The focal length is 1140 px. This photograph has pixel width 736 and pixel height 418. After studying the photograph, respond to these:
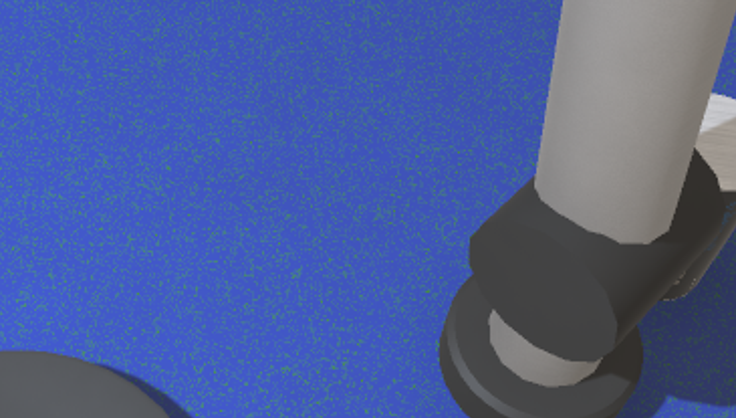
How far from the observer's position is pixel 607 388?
0.632 metres

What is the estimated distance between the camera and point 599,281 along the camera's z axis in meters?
0.510

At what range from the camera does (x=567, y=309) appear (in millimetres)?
537

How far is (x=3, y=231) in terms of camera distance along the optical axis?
2.253 ft

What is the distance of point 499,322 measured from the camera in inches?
24.49

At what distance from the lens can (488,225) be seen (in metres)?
0.540
